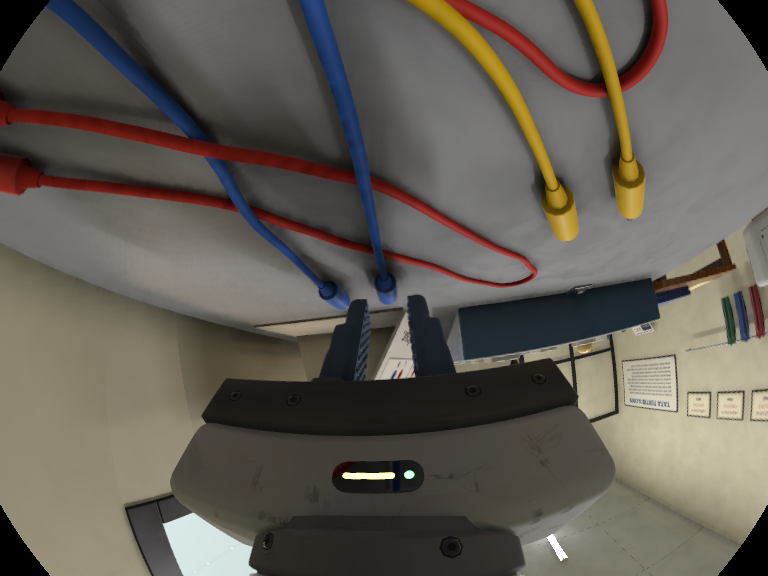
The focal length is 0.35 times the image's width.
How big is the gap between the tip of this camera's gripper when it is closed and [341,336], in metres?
0.048

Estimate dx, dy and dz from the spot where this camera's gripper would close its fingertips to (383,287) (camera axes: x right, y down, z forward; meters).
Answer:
(-0.003, -0.015, -0.014)

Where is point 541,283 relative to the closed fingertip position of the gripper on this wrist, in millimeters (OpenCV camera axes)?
(132, -18, 36)

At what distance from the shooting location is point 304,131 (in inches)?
2.17

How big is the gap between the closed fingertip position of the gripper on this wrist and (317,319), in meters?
0.123

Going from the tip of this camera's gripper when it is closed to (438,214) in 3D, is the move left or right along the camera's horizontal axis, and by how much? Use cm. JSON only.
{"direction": "right", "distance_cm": 1.7}

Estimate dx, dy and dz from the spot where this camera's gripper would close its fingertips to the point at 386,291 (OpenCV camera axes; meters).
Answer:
(-0.001, -0.012, -0.013)

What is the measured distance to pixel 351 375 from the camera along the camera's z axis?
9.7 centimetres

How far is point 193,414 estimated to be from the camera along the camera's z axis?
22.5cm

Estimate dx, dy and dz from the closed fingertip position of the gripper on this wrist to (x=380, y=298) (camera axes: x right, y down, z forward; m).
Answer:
(-0.005, -0.008, 0.005)

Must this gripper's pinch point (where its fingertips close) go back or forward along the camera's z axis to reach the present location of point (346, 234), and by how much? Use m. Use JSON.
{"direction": "back", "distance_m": 0.056}

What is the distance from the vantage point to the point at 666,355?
1865 mm

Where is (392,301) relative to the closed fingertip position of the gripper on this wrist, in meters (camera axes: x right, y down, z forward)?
(0.003, -0.006, 0.010)

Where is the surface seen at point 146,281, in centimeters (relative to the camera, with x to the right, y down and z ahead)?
(-16.3, -0.4, 13.1)

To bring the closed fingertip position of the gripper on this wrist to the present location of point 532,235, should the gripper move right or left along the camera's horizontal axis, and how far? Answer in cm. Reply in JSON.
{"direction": "right", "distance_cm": 7.1}

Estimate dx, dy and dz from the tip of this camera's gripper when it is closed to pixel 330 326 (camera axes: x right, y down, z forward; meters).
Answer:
(-0.064, 0.030, 0.136)

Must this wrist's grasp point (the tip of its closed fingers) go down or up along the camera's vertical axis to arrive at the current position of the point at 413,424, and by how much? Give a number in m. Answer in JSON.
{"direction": "down", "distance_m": 0.019}

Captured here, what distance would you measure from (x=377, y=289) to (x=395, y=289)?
0.011m

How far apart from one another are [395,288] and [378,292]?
1.0 centimetres

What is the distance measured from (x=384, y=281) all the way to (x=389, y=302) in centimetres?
3.3
